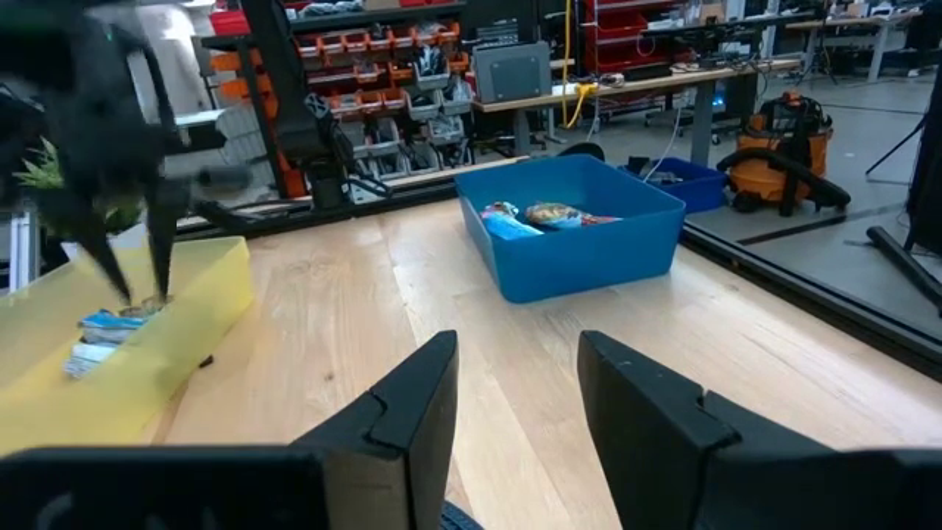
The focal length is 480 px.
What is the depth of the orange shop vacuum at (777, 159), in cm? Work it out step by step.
Physical size: about 57.2 cm
Edges: (764, 103), (791, 213)
Size in the image = sqrt((791 - 764)^2 + (213 - 103)^2) = 113 px
Distance = focal length * physical size / size in the image = 480 * 57.2 / 113 = 243.0 cm
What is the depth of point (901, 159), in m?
2.924
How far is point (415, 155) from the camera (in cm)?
219.3
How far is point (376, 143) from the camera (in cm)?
212.0
